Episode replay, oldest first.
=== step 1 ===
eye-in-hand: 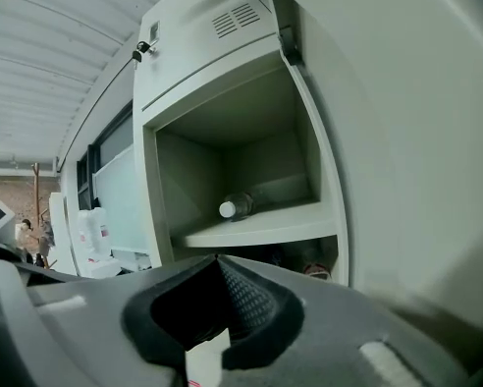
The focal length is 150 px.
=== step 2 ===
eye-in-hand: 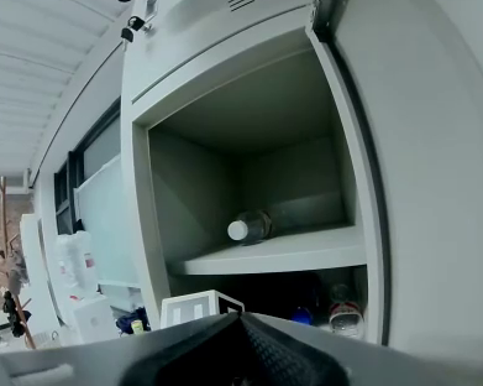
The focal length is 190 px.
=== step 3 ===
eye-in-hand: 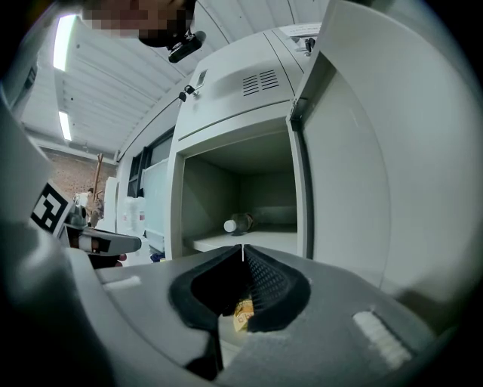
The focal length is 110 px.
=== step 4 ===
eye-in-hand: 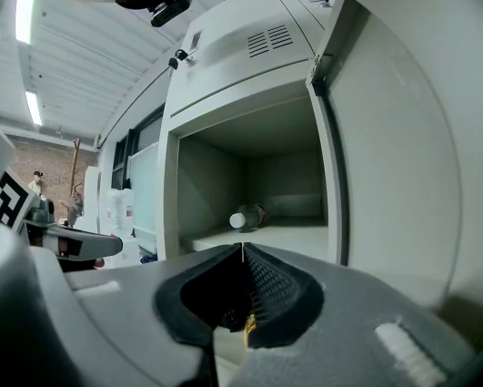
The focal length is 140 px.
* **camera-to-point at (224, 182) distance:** 436 millimeters
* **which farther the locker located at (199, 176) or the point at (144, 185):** The point at (144, 185)
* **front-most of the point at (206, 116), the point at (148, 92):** The point at (206, 116)
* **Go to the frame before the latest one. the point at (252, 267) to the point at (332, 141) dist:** 131 millimeters
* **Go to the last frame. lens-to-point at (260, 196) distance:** 554 millimeters
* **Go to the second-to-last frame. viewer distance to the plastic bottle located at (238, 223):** 323 millimeters
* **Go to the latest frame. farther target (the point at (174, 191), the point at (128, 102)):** The point at (128, 102)
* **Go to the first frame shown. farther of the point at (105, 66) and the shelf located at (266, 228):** The point at (105, 66)
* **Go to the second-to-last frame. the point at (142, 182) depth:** 1983 millimeters
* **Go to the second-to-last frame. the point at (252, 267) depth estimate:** 86 millimeters
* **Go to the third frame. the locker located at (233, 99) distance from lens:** 181 millimeters
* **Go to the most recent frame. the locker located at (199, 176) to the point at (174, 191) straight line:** 113 millimeters
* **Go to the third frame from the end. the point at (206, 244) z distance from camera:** 371 millimeters
